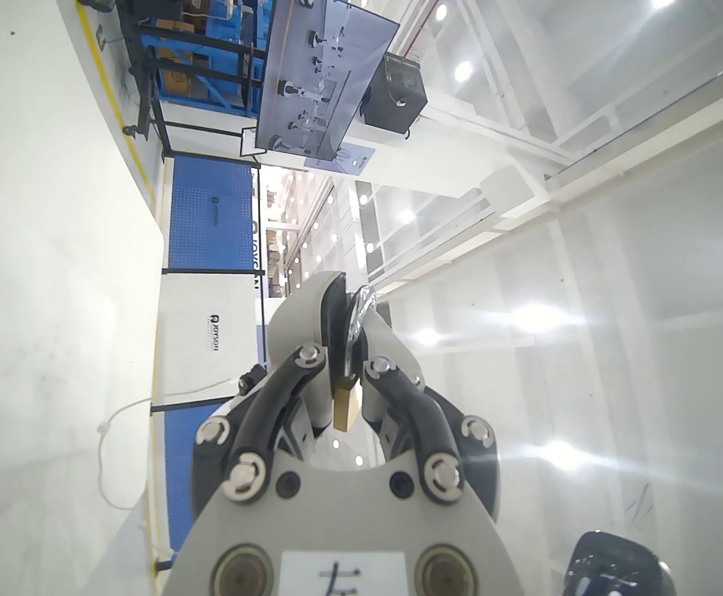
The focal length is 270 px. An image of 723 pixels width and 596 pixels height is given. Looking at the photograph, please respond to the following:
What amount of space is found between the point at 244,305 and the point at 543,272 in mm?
3510

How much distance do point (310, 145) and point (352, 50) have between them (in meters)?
0.685

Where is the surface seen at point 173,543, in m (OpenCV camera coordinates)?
(-1.407, 1.941, 1.962)

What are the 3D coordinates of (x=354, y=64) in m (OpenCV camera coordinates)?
(0.023, -1.618, 1.794)

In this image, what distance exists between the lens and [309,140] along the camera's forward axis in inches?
83.09

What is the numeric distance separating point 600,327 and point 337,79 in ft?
11.334

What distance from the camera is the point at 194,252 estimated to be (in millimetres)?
2397

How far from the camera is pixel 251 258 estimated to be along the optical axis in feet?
8.375

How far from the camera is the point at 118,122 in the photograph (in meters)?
1.715

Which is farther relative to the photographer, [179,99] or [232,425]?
[179,99]

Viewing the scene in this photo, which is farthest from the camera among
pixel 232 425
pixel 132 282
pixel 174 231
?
pixel 174 231

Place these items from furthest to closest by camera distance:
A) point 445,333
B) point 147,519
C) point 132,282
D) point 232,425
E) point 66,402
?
1. point 445,333
2. point 147,519
3. point 132,282
4. point 66,402
5. point 232,425

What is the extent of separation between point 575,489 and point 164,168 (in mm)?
5352

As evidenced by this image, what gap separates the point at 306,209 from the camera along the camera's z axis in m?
7.799

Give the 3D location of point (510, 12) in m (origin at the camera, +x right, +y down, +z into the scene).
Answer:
(2.233, -3.986, 3.365)

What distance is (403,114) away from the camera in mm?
2235

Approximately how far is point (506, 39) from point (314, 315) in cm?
540.3

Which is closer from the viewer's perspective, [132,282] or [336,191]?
[132,282]

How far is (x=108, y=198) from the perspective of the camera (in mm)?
386

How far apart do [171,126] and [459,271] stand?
4217 mm

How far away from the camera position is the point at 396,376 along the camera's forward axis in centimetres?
10.2

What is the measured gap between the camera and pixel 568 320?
2.970 metres

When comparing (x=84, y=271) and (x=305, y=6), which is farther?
(x=305, y=6)
